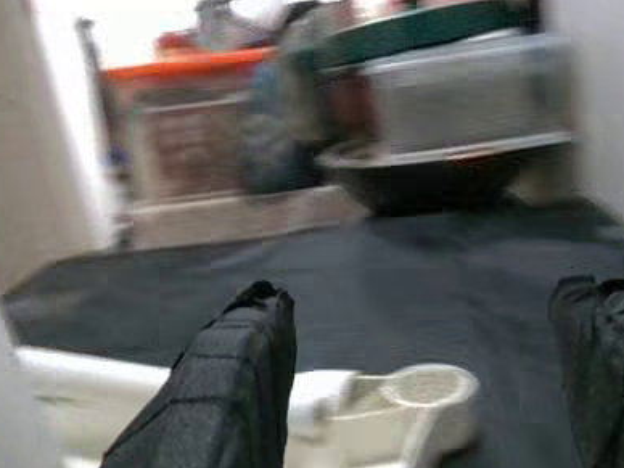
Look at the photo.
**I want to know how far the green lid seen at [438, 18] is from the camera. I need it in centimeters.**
86.5 centimetres

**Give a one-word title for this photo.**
Clutter

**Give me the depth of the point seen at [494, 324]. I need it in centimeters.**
59.7 centimetres

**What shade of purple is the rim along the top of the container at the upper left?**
Orange

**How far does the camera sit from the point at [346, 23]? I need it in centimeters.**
99.5 centimetres

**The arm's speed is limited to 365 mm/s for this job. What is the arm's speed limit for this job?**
The arm's speed limit is 365 mm/s.

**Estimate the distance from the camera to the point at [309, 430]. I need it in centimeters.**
41.3 centimetres

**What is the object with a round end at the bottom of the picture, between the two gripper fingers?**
A white, tube-like object

